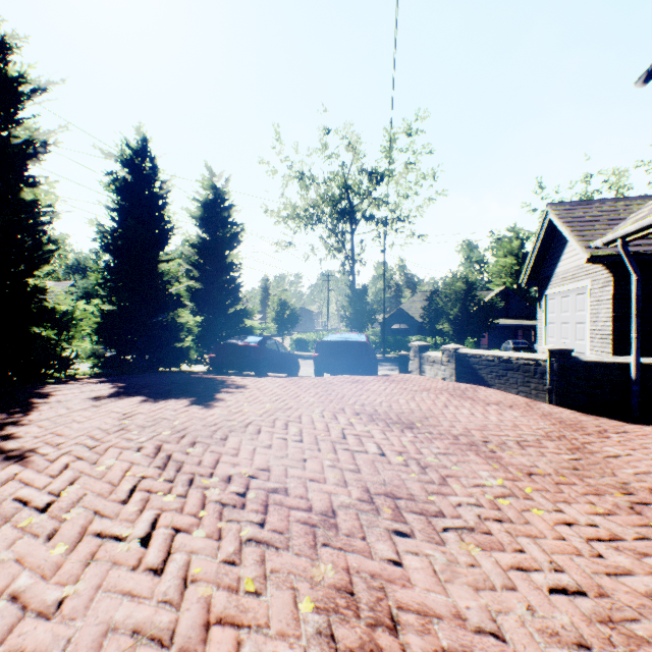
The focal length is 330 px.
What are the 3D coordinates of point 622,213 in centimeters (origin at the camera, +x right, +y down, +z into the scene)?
(891, -338, 978)

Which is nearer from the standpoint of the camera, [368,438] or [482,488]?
[482,488]

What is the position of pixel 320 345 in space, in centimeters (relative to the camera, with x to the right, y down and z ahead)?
(-17, 62, 1018)

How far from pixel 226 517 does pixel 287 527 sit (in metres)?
0.51

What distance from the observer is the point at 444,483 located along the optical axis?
324 cm

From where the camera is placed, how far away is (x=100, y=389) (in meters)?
7.21

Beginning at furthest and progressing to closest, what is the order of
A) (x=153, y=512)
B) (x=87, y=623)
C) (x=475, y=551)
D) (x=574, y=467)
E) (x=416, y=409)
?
(x=416, y=409)
(x=574, y=467)
(x=153, y=512)
(x=475, y=551)
(x=87, y=623)

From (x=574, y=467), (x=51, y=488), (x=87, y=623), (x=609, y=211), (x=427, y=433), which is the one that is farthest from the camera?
(x=609, y=211)

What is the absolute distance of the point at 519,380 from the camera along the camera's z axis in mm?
6938

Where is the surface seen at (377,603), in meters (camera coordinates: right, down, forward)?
(0.30, 1.61, 1.89)

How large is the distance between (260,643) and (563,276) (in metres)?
13.1

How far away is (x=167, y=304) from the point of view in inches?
557

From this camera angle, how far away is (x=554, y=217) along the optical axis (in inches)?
411

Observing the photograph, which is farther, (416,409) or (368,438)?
(416,409)

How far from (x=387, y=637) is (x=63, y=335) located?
12080mm

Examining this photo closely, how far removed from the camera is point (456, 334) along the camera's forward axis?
2061 cm

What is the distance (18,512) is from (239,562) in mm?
1912

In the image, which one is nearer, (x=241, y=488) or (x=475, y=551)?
(x=475, y=551)

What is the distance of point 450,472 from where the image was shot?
3480 mm

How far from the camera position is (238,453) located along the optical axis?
12.3 feet

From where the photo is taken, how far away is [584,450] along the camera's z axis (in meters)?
4.25

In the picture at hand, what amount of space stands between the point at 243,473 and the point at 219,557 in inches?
44.6

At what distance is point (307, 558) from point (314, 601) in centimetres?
33
